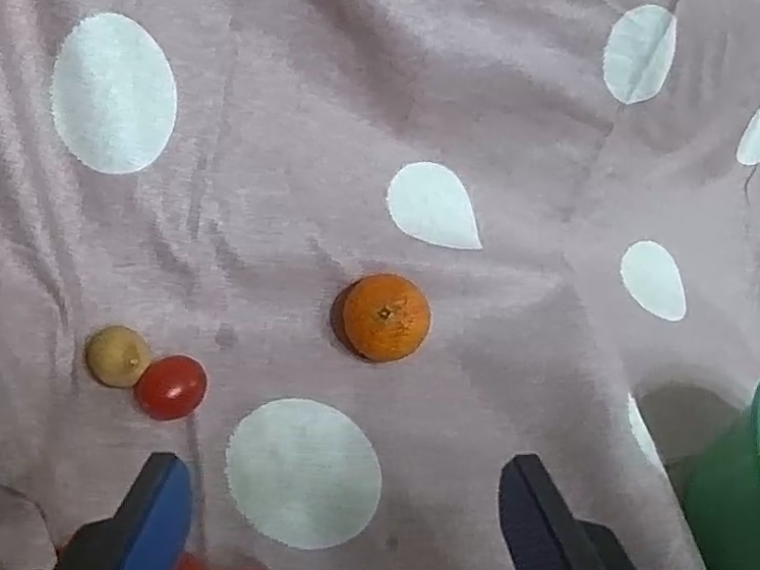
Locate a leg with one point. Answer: I don't see a leg.
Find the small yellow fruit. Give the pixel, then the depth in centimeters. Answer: (117, 356), 24.2 centimeters
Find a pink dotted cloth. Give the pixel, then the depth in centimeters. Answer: (252, 102), 30.0 centimeters
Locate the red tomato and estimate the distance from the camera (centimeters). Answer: (171, 387), 24.5 centimeters
